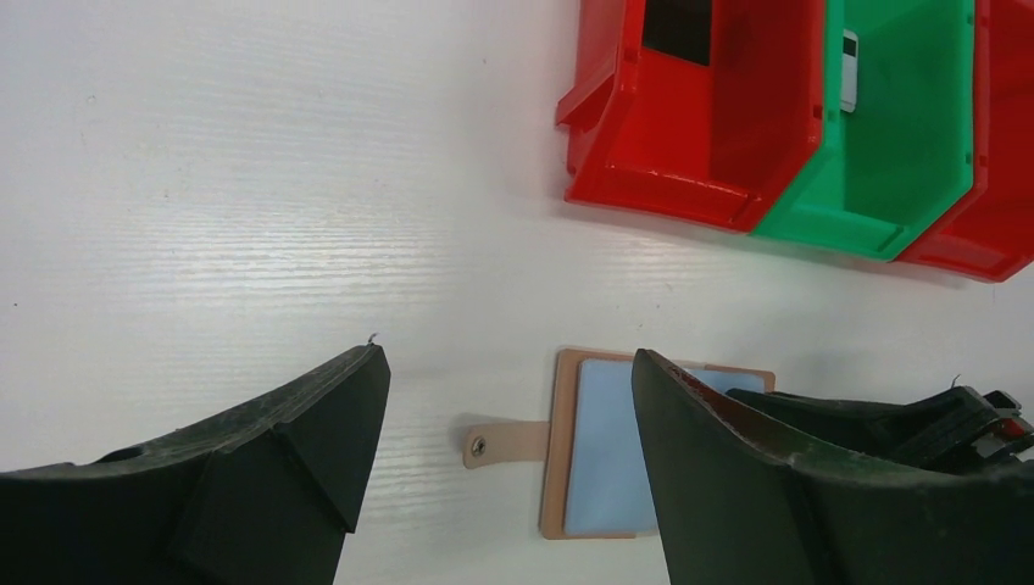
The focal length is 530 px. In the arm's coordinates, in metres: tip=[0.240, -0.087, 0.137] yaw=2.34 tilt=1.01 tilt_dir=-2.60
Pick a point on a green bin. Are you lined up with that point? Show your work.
Green bin: pixel (884, 177)
Where the gripper would land if lowered vertically: (431, 349)
Offset right in the image ≈ 0.295 m
Offset up in the image ≈ 0.115 m
Image right, in the arm's axes = (cos(yaw), sin(yaw)) = (cos(2.34), sin(2.34)) = (-0.696, 0.718)
Image up, in the arm's axes = (-sin(yaw), cos(yaw)) = (-0.718, -0.696)
Move = offset right * image right + offset up * image up = 0.295 * (-0.696, 0.718) + 0.115 * (-0.718, -0.696) = (-0.288, 0.132) m
Goal = tip + move = (0.240, -0.087) + (-0.288, 0.132) = (-0.048, 0.045) m
Distance to move = sqrt((-0.288)^2 + 0.132^2) = 0.317 m
Lined up (within 0.02 m)? 0.317 >= 0.02, so no
